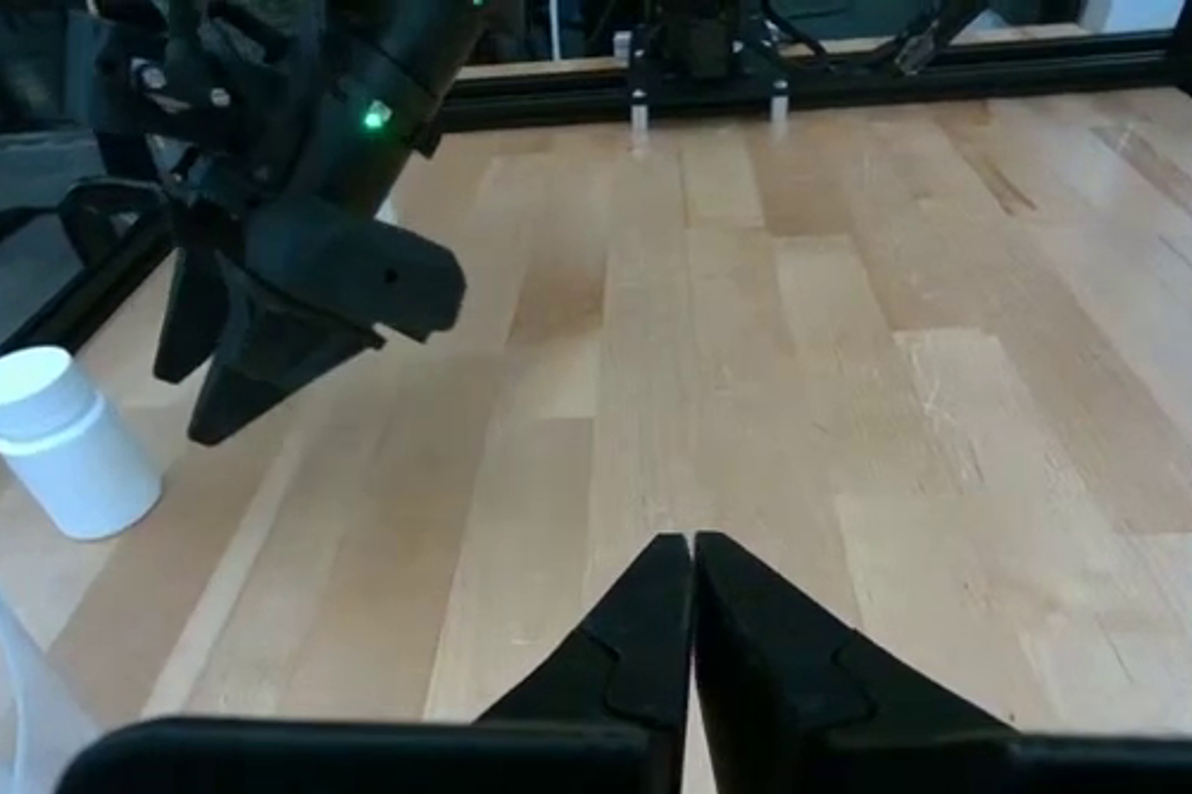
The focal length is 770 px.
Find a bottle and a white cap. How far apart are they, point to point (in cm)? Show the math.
Bottle: pixel (82, 467), depth ≈ 28.7 cm
White cap: pixel (29, 393), depth ≈ 27.0 cm
Difference across the image ≈ 2.8 cm
Depth difference = 28.7 - 27.0 = 1.7 cm
Total distance = √(difference across the image² + depth difference²) = √(2.8² + 1.7²) = 3.3 cm
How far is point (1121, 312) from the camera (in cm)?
36.7
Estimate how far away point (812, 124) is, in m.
0.573
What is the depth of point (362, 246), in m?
0.241
